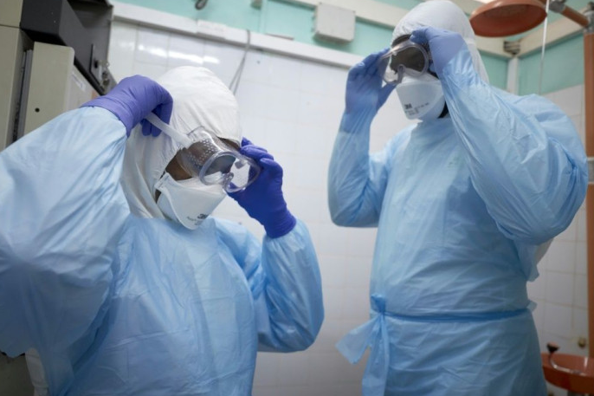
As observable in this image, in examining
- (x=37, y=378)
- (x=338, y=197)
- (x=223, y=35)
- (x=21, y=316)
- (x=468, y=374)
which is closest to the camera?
(x=21, y=316)

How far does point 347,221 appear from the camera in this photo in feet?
4.92

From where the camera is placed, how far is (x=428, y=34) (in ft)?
3.47

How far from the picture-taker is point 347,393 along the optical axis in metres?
2.11

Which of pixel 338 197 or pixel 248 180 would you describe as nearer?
pixel 248 180

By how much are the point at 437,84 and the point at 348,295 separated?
1311mm

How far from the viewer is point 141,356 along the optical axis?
768 mm

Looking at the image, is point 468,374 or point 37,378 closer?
point 37,378

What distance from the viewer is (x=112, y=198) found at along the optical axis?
682mm

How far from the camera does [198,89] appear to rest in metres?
0.93

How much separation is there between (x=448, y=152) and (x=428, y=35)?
1.07 feet

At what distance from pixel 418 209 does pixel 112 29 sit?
160cm

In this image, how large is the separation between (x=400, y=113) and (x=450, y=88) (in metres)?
1.37

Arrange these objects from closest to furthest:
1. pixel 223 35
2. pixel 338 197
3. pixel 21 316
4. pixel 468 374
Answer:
pixel 21 316 < pixel 468 374 < pixel 338 197 < pixel 223 35

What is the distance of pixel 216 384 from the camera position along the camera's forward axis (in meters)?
0.82

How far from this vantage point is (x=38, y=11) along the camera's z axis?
1021 millimetres

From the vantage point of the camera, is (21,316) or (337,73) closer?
(21,316)

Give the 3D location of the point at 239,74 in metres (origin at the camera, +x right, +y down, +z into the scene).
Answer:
(-0.28, -0.61, 2.02)

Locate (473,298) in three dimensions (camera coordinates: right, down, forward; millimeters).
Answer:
(458, 261, 1045)

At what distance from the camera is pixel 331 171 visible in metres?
1.47

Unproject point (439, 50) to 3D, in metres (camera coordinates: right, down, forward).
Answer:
(0.36, -0.37, 1.03)

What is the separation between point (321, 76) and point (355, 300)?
1.21 metres

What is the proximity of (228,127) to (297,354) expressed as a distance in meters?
1.46
